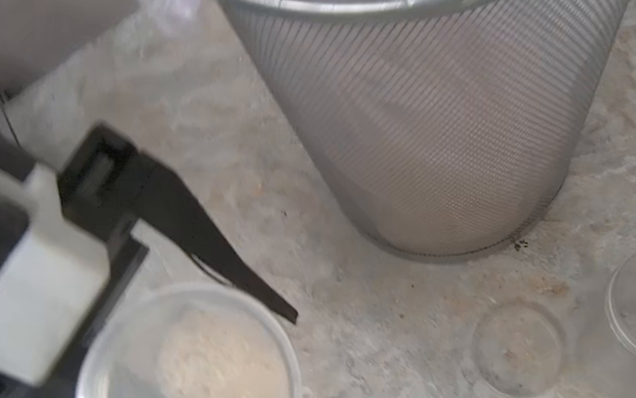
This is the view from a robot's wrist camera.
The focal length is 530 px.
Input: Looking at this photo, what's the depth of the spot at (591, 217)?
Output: 42 centimeters.
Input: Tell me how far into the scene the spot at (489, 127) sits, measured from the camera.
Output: 29 centimeters.
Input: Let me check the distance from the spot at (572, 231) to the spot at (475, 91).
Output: 22 centimeters.
